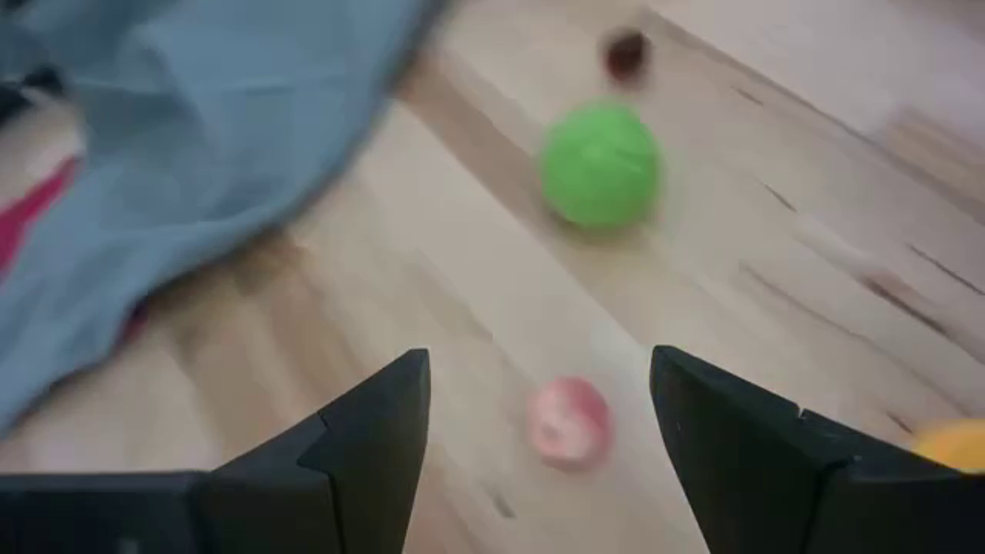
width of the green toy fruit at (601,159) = 4.8 cm.
